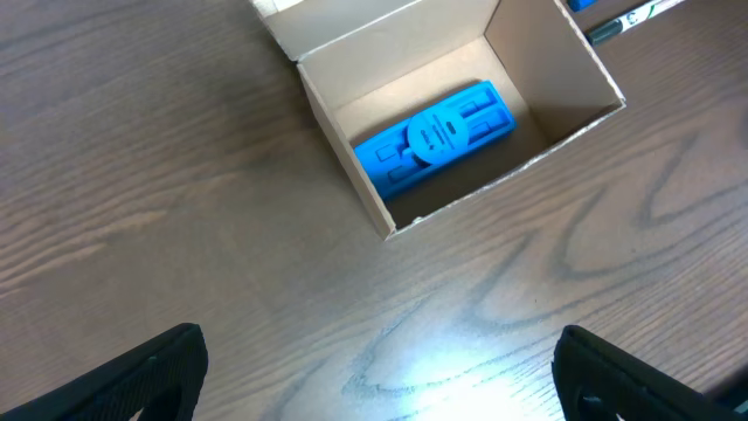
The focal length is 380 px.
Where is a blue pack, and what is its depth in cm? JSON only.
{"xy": [469, 121], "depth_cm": 33.9}
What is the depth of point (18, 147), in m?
0.35
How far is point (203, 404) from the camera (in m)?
0.32
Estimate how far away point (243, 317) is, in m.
0.33
